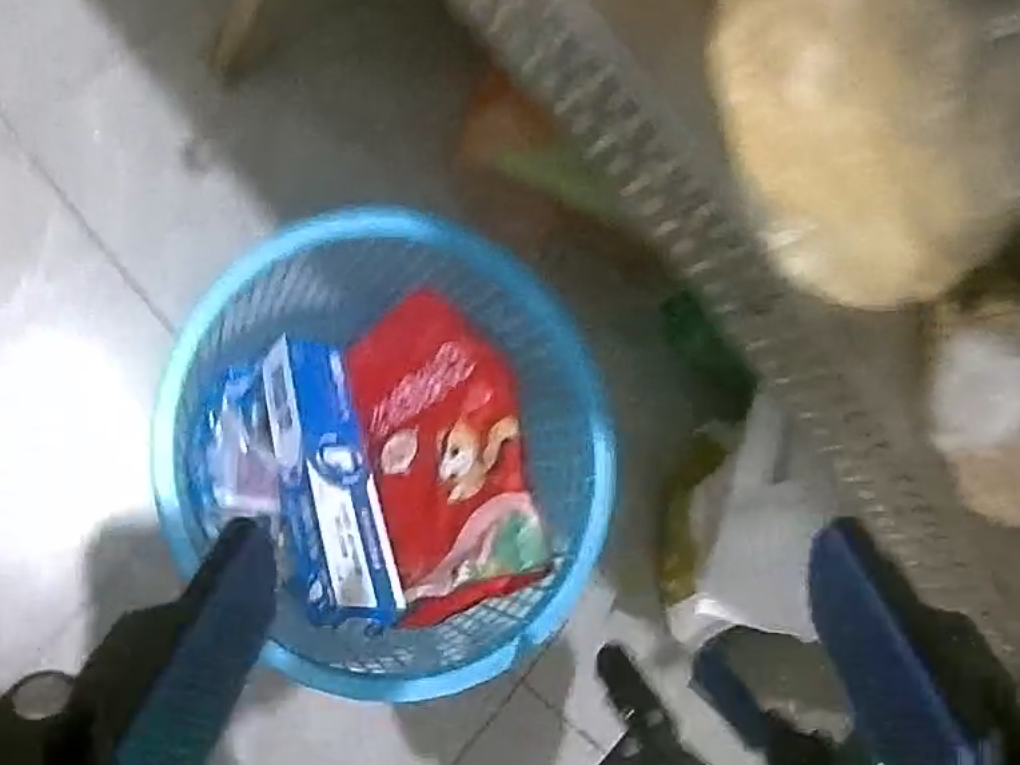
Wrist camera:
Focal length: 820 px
Compute the real length of the red snack bag. Reply in plain English. -> From one end to the other, the red snack bag is roughly 19.1 cm.
